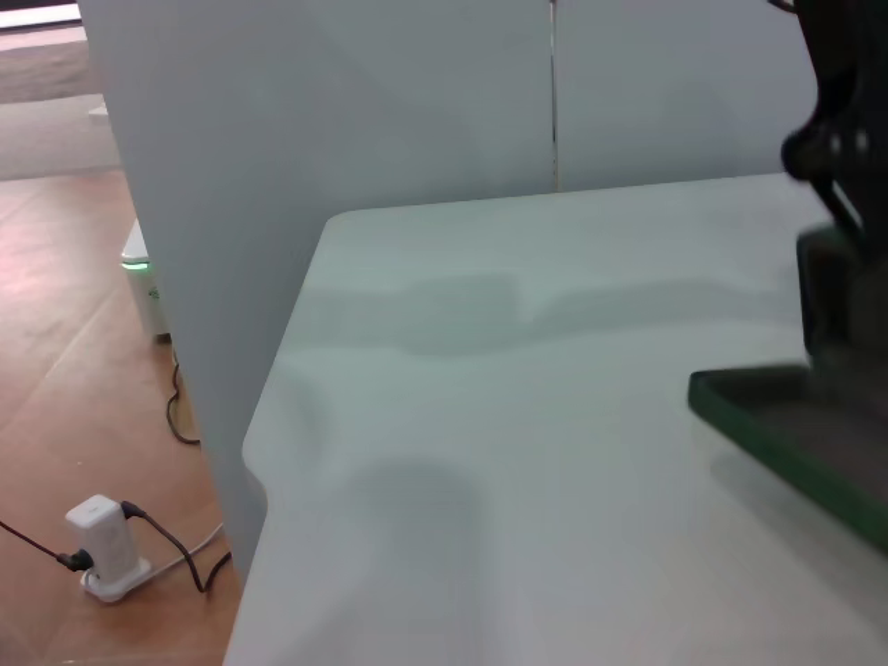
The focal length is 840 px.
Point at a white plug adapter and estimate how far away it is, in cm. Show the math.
Position in the image: (97, 521)
Endpoints: (80, 505), (125, 593)
Apparent size = √((125 − 80)² + (593 − 505)²) = 99 px
Actual size ≈ 16.0 cm
Distance = focal length × actual size / apparent size = 840 × 16.0 / 99 = 135.8 cm
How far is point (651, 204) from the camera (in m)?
0.720
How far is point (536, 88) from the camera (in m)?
0.728
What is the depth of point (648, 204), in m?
0.720
